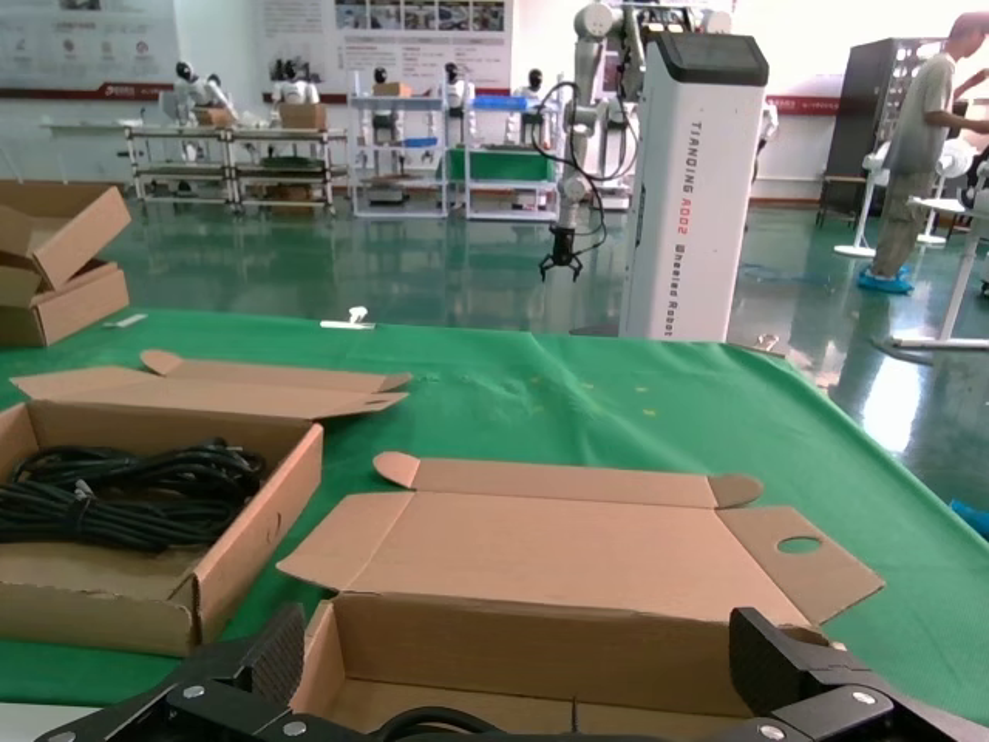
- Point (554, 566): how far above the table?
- Around 3.6 cm.
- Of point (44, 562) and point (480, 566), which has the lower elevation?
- Point (44, 562).
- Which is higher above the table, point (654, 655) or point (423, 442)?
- Point (654, 655).
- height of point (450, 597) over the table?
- Around 5.4 cm.
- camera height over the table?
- Around 27.7 cm.
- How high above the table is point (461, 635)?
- Around 3.7 cm.
